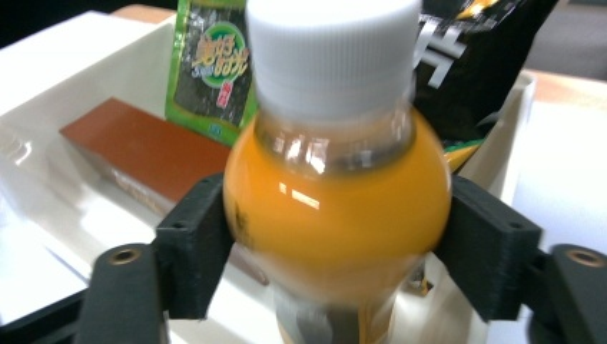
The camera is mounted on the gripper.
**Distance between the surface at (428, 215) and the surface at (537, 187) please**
206 mm.

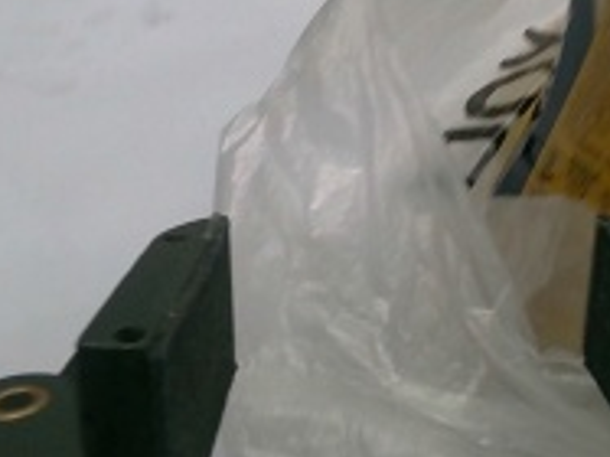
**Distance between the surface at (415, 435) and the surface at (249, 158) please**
101 mm.

